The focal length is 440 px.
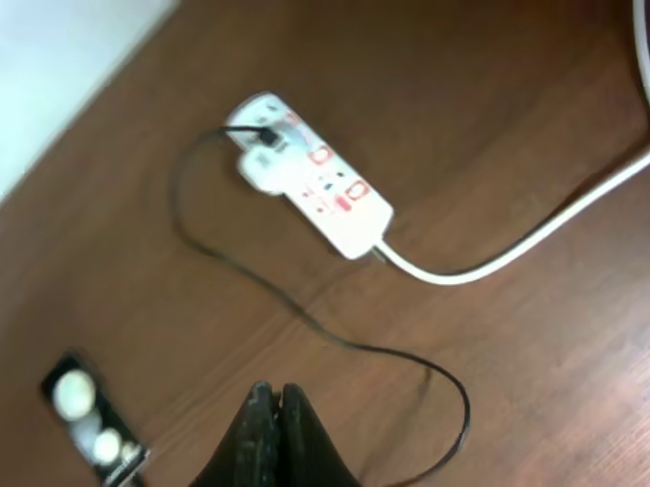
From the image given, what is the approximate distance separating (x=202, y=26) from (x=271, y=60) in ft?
0.370

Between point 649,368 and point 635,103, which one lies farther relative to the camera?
point 635,103

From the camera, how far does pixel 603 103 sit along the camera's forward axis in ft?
1.410

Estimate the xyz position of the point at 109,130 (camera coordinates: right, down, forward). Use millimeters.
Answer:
(-283, -148, 548)

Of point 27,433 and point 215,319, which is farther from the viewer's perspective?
point 27,433

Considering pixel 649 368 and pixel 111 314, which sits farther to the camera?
pixel 111 314

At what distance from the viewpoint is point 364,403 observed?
43.4 centimetres

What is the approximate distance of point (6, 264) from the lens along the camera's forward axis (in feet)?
1.816

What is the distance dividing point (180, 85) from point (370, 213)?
297 mm

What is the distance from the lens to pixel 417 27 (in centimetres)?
48.0

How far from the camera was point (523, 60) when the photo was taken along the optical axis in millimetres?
451

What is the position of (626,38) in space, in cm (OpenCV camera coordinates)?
(27.8, -19.1, 43.5)

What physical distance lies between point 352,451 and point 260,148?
0.309 meters

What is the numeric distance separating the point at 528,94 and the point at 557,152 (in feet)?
0.210

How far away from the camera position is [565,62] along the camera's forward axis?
0.442 metres

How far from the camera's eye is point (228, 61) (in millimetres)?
524

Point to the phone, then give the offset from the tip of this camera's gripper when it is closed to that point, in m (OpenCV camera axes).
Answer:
(94, 433), offset (-0.259, 0.188, 0.392)

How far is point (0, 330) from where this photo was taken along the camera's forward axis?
1.772ft
